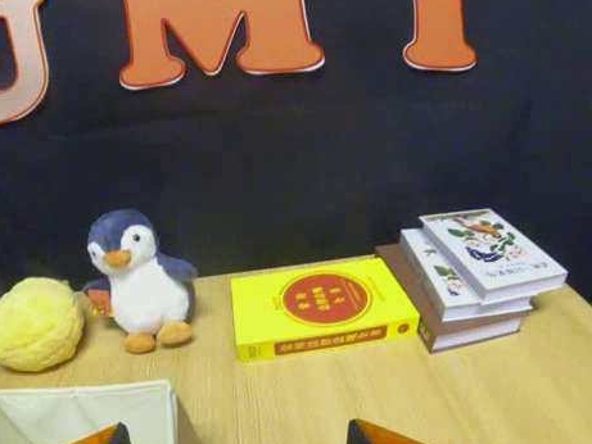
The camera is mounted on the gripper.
* **depth reading for the wooden desk at (531, 412):** 39 centimeters
* **open fabric storage box (x, y):** (157, 422)
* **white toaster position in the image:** Not in frame
